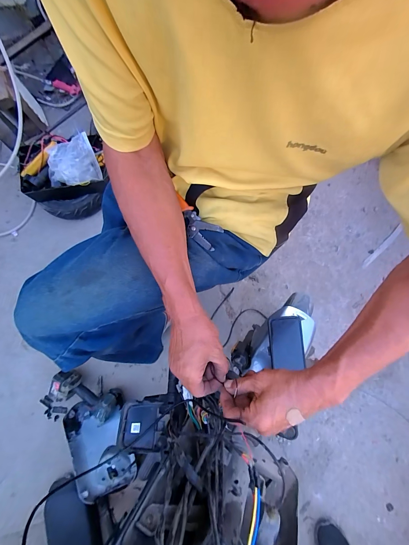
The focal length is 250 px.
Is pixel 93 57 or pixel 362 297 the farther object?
pixel 362 297

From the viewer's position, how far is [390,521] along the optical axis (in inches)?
33.36

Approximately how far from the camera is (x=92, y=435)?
2.859 feet

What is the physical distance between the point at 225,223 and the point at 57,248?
887mm

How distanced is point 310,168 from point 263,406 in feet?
1.003

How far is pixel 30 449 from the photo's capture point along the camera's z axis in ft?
2.913

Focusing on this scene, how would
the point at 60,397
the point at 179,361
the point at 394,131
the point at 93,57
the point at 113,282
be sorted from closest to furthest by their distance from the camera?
the point at 394,131, the point at 93,57, the point at 179,361, the point at 113,282, the point at 60,397

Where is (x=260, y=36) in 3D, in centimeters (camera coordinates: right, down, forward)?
(3.8, -16.1, 16.9)

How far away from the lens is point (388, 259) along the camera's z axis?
103.0cm

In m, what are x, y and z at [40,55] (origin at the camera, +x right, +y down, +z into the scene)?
(-0.743, -0.984, 1.127)

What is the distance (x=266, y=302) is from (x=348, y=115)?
2.772ft

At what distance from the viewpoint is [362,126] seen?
220 millimetres

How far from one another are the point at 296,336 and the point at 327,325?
474mm

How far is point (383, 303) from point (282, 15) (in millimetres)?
316

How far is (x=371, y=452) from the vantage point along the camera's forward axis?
90.6 centimetres

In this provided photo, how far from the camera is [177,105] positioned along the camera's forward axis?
27.7 cm

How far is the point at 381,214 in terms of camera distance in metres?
1.056

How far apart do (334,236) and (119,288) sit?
96.2 centimetres

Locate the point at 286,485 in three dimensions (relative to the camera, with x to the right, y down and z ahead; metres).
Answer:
(0.133, 0.346, 0.404)

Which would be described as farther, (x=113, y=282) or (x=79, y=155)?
(x=79, y=155)

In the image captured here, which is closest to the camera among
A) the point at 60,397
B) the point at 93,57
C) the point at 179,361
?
the point at 93,57

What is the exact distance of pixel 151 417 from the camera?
470mm

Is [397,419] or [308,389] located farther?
[397,419]
